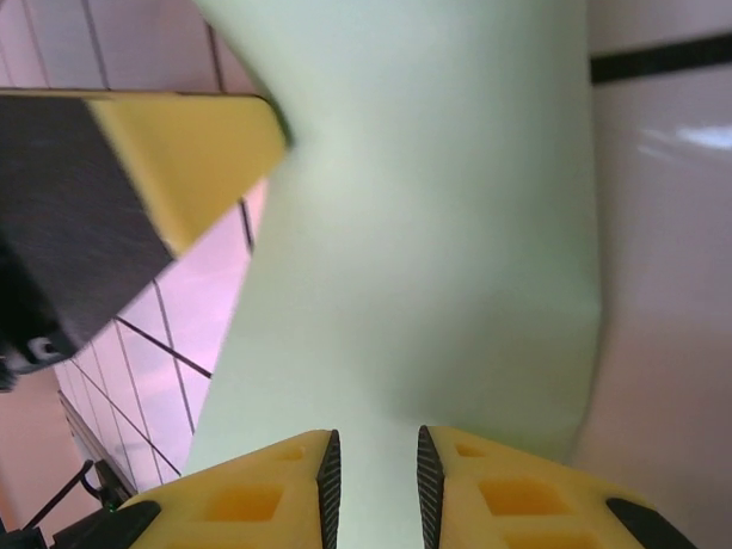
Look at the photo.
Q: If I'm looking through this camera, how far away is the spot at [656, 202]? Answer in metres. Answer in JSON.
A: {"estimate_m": 0.065}
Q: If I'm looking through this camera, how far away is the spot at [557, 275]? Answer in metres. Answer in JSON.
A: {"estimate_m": 0.079}
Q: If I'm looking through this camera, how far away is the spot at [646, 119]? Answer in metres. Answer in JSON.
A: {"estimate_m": 0.063}
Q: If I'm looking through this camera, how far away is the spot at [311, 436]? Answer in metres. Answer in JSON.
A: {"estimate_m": 0.084}
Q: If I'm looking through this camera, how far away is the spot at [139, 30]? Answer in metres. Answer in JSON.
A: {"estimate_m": 0.168}
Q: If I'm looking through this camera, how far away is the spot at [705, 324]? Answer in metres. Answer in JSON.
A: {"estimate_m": 0.065}
